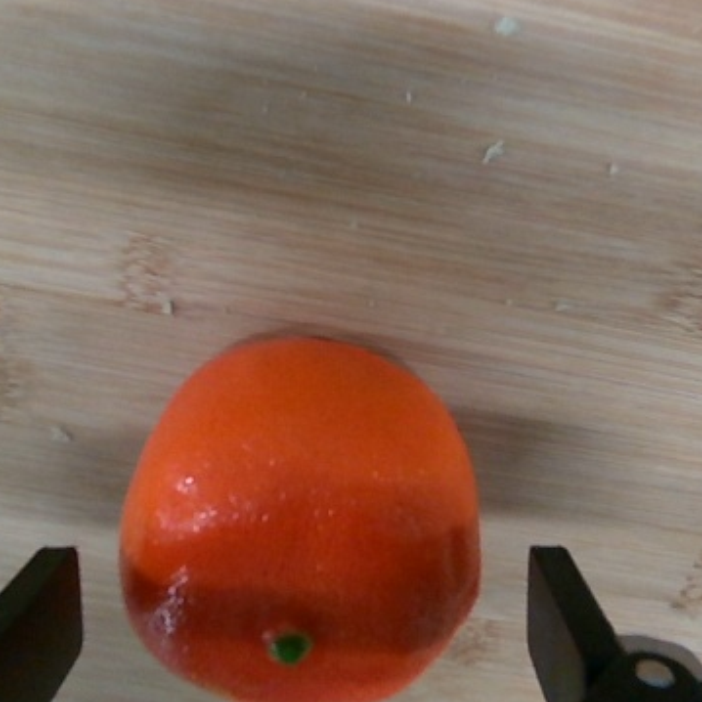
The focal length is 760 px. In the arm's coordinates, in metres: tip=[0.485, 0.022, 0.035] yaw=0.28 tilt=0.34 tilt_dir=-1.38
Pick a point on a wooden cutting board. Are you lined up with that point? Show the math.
Wooden cutting board: pixel (654, 218)
Going straight down, the gripper lands at: (306, 562)
Offset right in the image: about 0.075 m
Offset up in the image: about 0.068 m
Image right, in the arm's axes = (cos(yaw), sin(yaw)) = (cos(0.28), sin(0.28)) = (0.961, 0.276)
Image up, in the arm's axes = (-sin(yaw), cos(yaw)) = (-0.276, 0.961)
Move = offset right * image right + offset up * image up = 0.075 * (0.961, 0.276) + 0.068 * (-0.276, 0.961) = (0.053, 0.086) m
New position = tip + move = (0.485, 0.022) + (0.053, 0.086) = (0.538, 0.108) m
Distance to move = sqrt(0.053^2 + 0.086^2) = 0.101 m
Lined up (within 0.02 m)? 0.101 >= 0.02, so no
